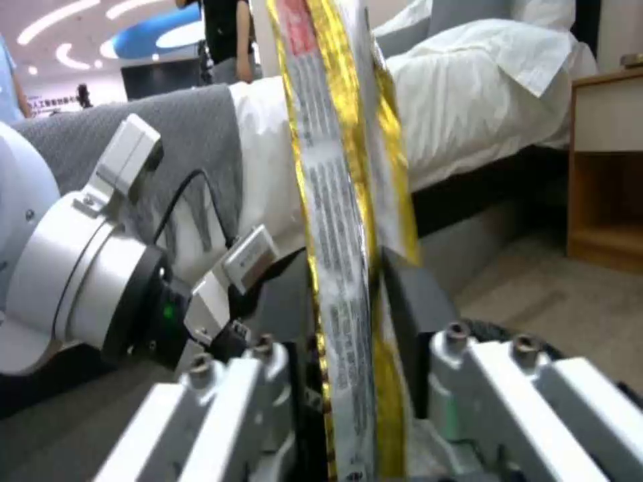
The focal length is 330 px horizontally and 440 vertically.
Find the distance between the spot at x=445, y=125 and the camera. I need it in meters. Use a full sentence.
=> The spot at x=445, y=125 appears at a camera distance of 0.828 m.
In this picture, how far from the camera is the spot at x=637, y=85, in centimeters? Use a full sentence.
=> Measured from the camera, the spot at x=637, y=85 is 86.8 cm away.
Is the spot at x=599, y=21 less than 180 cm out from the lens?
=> Yes
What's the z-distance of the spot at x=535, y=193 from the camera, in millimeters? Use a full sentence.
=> The spot at x=535, y=193 has a depth from the camera of 1352 mm.
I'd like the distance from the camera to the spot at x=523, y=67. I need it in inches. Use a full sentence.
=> The spot at x=523, y=67 is at a depth of 34.3 in.
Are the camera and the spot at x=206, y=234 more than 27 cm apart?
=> Yes
